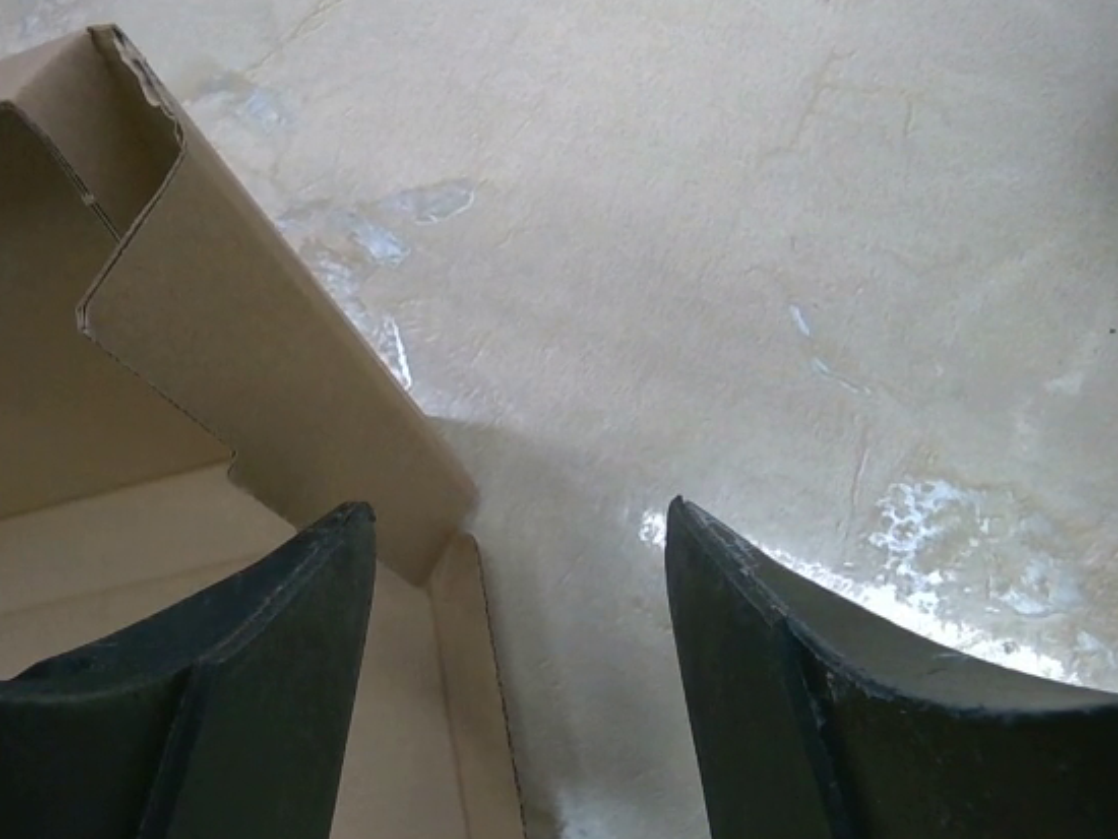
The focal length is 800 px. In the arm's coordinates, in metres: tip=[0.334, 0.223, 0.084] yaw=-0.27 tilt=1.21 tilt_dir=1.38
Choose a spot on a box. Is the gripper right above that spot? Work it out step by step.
Box: pixel (114, 391)
Spot straight below the gripper: (573, 571)
Error right in the image ~ -0.103 m
Error up in the image ~ 0.039 m
Image right, in the arm's axes = (cos(yaw), sin(yaw)) = (cos(-0.27), sin(-0.27)) = (0.964, -0.267)
Image up, in the arm's axes = (-sin(yaw), cos(yaw)) = (0.267, 0.964)
Move = error right * image right + error up * image up = -0.103 * (0.964, -0.267) + 0.039 * (0.267, 0.964) = (-0.089, 0.065) m
Goal = tip + move = (0.334, 0.223) + (-0.089, 0.065) = (0.245, 0.288) m
Distance to move = sqrt((-0.089)**2 + 0.065**2) = 0.110 m
Lined up (within 0.02 m)? 0.110 >= 0.02, so no
